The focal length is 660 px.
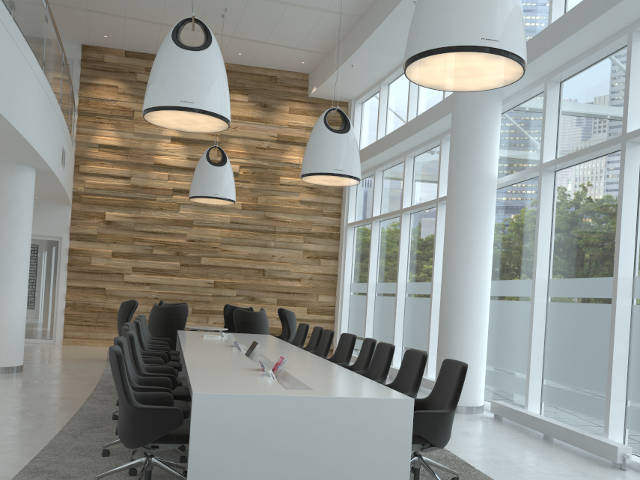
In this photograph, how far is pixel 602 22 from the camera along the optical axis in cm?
675

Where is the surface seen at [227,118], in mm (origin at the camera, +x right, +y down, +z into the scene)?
(-919, -1204, 6763)

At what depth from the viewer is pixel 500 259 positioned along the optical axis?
933 cm

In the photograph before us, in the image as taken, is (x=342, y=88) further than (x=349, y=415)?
Yes

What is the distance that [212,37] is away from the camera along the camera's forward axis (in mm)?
6832

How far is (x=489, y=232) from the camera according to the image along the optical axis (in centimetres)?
879

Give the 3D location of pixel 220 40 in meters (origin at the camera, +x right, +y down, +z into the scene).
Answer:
(-2.10, -4.20, 14.43)

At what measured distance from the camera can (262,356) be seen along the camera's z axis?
23.2 ft

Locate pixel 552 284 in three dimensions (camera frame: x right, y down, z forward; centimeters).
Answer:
(280, 54, 798)

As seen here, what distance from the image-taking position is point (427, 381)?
34.3 ft

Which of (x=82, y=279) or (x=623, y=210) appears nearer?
(x=623, y=210)

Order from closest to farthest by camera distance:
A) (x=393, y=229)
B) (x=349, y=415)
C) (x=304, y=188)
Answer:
(x=349, y=415) < (x=393, y=229) < (x=304, y=188)

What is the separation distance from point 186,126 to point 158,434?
374 cm

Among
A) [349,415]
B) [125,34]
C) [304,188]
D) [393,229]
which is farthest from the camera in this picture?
[304,188]

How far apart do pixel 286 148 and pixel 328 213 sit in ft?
5.93

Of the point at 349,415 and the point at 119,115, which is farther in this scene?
the point at 119,115

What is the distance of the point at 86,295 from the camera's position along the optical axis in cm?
1482

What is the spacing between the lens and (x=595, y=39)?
282 inches

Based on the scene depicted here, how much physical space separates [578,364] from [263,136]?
405 inches

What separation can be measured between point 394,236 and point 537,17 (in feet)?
18.0

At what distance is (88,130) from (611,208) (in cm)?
1176

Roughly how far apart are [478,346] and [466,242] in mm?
1365

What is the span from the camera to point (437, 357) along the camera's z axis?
29.1 ft
